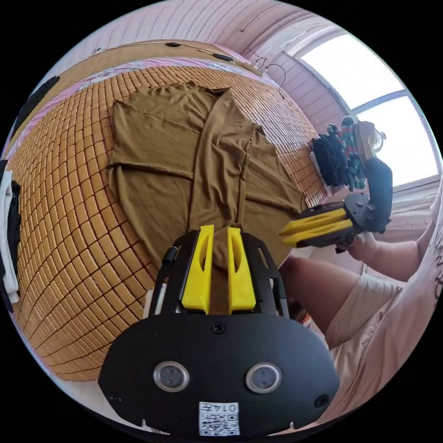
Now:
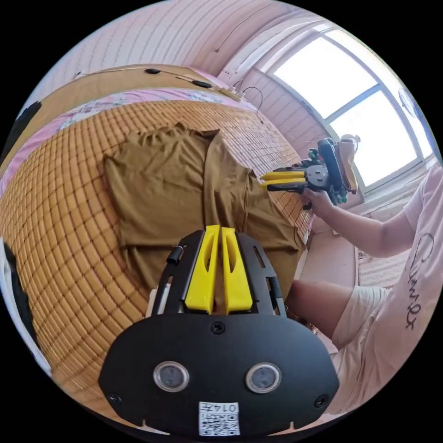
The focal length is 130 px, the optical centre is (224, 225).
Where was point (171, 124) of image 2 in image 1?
[182, 82]
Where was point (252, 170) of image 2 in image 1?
[260, 127]
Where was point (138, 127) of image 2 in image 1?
[150, 83]
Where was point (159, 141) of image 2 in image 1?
[168, 92]
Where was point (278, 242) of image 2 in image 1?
[280, 200]
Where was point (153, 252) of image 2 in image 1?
[137, 172]
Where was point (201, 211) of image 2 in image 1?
[195, 146]
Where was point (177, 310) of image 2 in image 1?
on the gripper
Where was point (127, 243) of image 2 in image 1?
[114, 162]
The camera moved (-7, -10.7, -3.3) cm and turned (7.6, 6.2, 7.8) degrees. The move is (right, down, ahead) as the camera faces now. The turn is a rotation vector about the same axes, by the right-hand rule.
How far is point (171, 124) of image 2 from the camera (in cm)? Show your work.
Match in image 1: (182, 82)
Lens distortion: too large to triangulate
Depth ≈ 38.3 cm
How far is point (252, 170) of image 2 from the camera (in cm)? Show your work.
Match in image 1: (260, 127)
Lens distortion: too large to triangulate
Depth ≈ 49.8 cm
